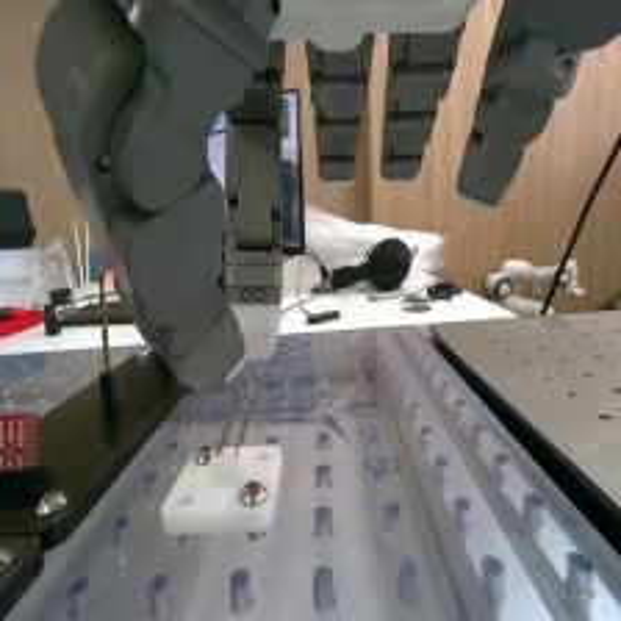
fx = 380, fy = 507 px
### the surface at (26, 267) or the surface at (431, 550) nearer to camera
The surface at (431, 550).

### the surface at (320, 339) or the surface at (31, 126) nearer to camera
The surface at (320, 339).

### the surface at (580, 389) or the surface at (478, 40) nearer to camera
The surface at (580, 389).

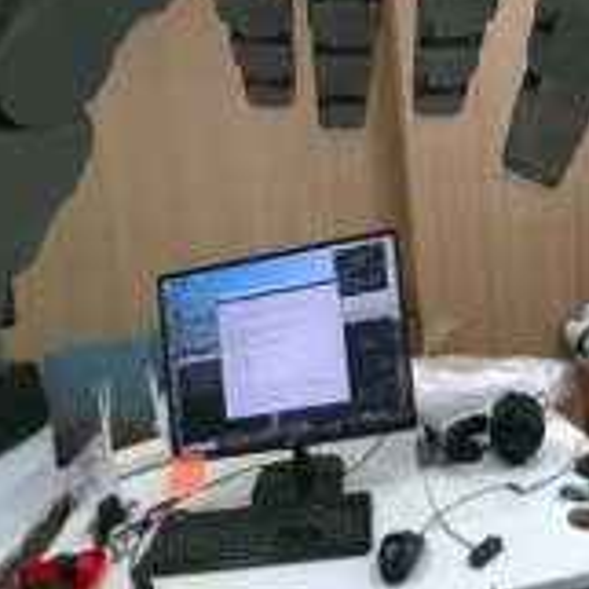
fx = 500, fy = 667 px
### the monitor at (290, 349) or the surface at (404, 9) nearer to camera
The monitor at (290, 349).

### the surface at (144, 206) or the surface at (360, 301) nearer to camera
The surface at (360, 301).

### the surface at (572, 528) or the surface at (129, 433) nearer to camera
The surface at (572, 528).

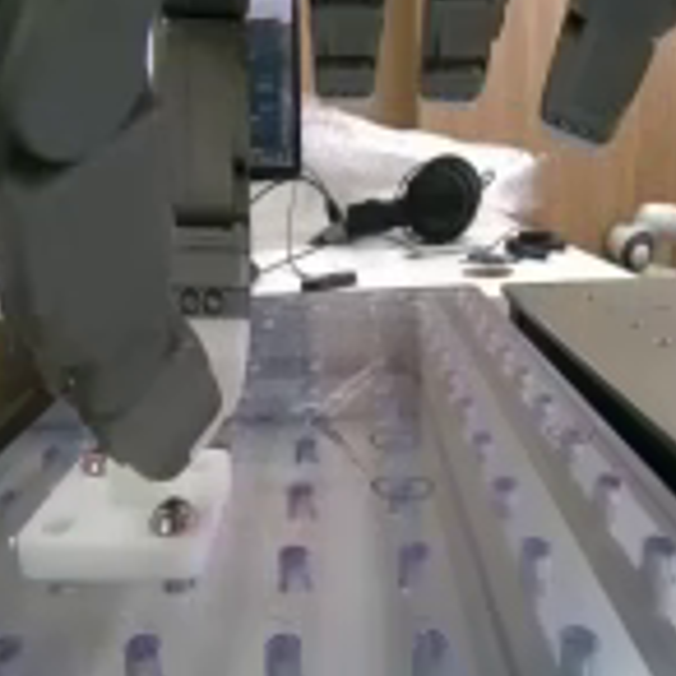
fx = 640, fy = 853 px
### the surface at (511, 127) or the smooth white plastic bracket at (99, 534) nearer to camera
The smooth white plastic bracket at (99, 534).

### the surface at (261, 488) or the surface at (233, 423) nearer to camera
The surface at (261, 488).

### the surface at (594, 655) or the surface at (395, 201) nearer to camera
The surface at (594, 655).

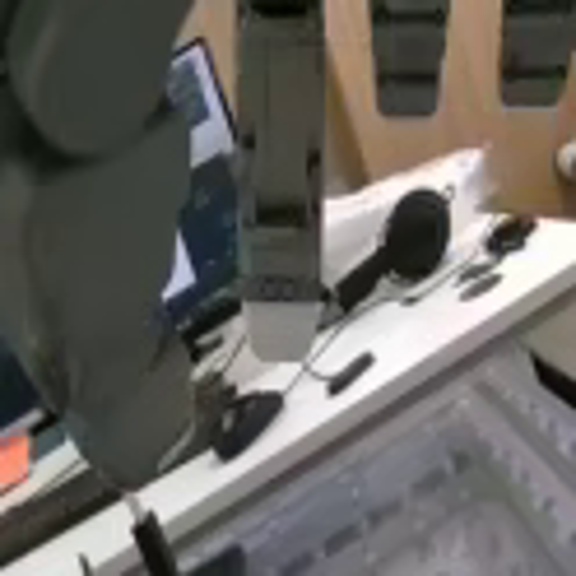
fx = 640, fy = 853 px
### the surface at (383, 322) or the surface at (248, 541) nearer to camera
The surface at (248, 541).

### the surface at (360, 490) or the surface at (229, 239) nearer to camera
The surface at (360, 490).

### the surface at (536, 350) or the surface at (541, 178) nearer to camera
The surface at (536, 350).

